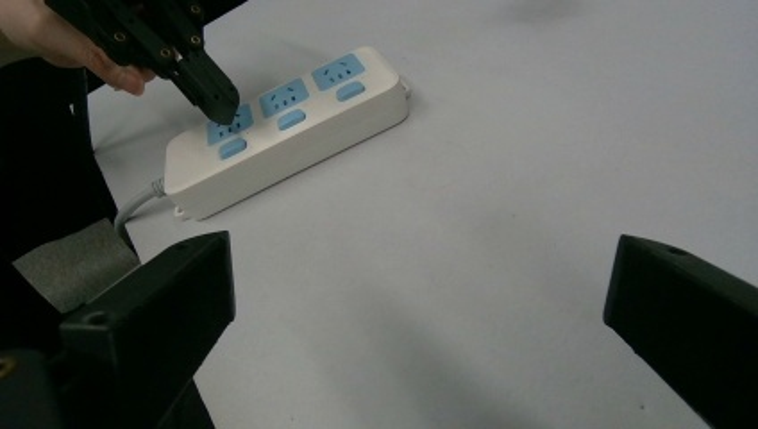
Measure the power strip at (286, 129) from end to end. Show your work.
Physical size ≈ 16.4 cm
Opposite edges: (165, 189), (398, 75)
Size in pixels = sqrt((398 - 165)^2 + (189 - 75)^2) = 259 px
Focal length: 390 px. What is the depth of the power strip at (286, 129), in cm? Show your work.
Depth = focal length * physical size / size in pixels = 390 * 16.4 / 259 = 24.7 cm
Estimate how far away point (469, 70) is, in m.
0.28
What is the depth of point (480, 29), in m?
0.31
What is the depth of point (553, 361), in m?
0.15
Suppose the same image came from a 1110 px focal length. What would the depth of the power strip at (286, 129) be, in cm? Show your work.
Depth = focal length * physical size / size in pixels = 1110 * 16.4 / 259 = 70.3 cm
